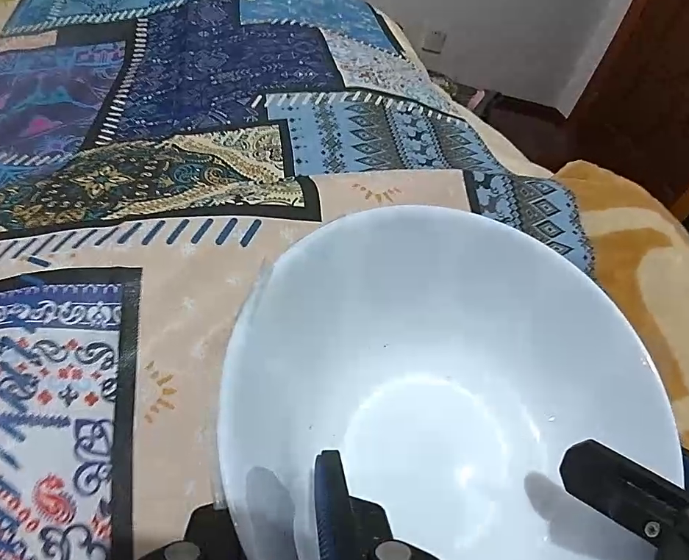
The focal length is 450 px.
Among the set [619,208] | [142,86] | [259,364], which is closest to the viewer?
[259,364]

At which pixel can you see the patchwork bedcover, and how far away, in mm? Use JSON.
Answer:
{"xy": [114, 119], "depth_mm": 348}

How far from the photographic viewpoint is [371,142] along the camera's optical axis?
1.107 feet

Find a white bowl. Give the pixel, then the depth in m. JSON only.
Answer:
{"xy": [445, 394], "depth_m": 0.154}

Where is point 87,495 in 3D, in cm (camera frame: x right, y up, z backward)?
(-8.0, -6.6, -11.3)

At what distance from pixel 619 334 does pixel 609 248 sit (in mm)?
150

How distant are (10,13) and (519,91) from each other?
2019 mm

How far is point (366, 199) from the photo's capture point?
213 mm

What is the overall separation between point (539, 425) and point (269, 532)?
11.3cm

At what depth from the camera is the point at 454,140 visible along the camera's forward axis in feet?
1.21

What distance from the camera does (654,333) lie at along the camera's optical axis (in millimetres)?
232

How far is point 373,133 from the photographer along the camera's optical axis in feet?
1.13

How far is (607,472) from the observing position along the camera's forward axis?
4.27 inches

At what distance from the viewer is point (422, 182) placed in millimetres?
238

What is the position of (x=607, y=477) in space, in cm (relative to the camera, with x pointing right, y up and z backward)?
(8.0, -5.4, -10.8)

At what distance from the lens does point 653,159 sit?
153.5 centimetres

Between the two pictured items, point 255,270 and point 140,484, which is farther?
point 255,270

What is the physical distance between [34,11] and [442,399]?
636mm

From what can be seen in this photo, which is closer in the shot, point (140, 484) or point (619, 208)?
point (140, 484)
